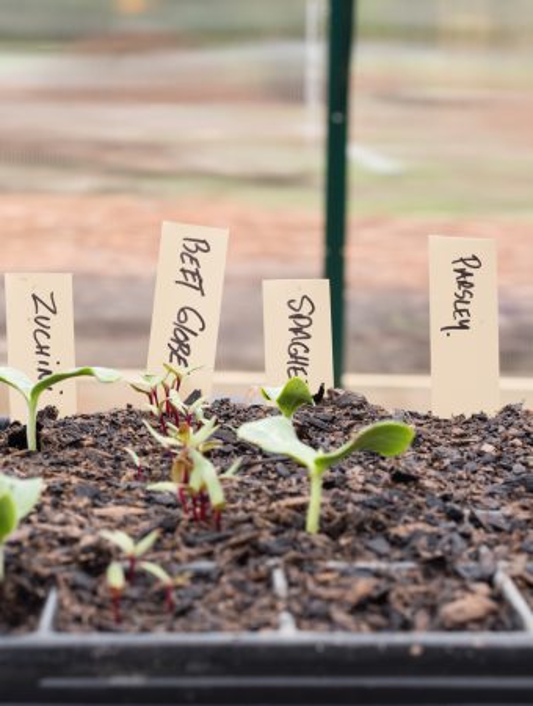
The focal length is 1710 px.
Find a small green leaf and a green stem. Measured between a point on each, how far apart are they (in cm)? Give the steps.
Small green leaf: pixel (278, 440), depth ≈ 42.0 cm
Green stem: pixel (314, 502), depth ≈ 41.2 cm
Difference in the image plane ≈ 1.7 cm
Depth difference = 42.0 - 41.2 = 0.8 cm
Straight-line distance = sqrt(difference in the image plane^2 + depth difference^2) = sqrt(1.7^2 + 0.8^2) = 1.9 cm
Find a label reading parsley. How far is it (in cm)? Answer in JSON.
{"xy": [463, 327], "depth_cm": 55.4}
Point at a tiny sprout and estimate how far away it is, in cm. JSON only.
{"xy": [319, 458], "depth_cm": 40.7}
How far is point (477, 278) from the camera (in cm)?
55.3
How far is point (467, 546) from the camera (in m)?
0.411
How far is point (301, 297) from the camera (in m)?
0.557
